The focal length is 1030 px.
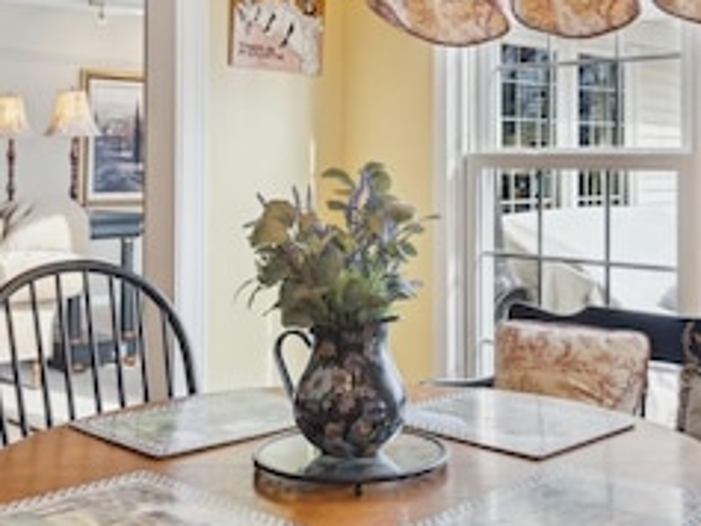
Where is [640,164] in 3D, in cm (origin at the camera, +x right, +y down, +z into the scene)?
(79, -27, 273)

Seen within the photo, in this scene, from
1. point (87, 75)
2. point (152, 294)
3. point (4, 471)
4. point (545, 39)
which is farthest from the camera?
point (87, 75)

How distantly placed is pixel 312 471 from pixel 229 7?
1851 mm

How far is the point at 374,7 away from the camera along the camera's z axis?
10.00ft

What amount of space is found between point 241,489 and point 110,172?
7.24 m

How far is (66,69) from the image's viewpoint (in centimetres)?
827

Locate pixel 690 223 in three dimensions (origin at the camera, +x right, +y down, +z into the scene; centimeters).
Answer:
(89, -11, 263)

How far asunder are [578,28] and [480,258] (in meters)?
0.84

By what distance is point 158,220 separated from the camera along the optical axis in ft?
10.0

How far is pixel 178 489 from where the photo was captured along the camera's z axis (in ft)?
5.06

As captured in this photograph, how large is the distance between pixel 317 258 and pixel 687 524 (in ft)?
2.03

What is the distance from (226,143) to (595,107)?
1.09 meters

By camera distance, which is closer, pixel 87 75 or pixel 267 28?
pixel 267 28

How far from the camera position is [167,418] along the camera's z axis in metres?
1.94

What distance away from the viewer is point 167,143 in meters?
3.01

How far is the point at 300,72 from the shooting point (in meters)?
3.24

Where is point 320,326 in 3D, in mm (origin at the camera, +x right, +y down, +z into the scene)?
(-40, 89, 1540)

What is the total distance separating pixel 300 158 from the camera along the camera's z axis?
3.30m

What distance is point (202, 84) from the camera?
9.84ft

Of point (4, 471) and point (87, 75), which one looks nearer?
point (4, 471)

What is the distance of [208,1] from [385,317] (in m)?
1.75

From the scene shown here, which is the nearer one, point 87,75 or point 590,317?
point 590,317

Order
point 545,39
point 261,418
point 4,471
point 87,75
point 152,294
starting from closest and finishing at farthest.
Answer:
point 4,471, point 261,418, point 152,294, point 545,39, point 87,75
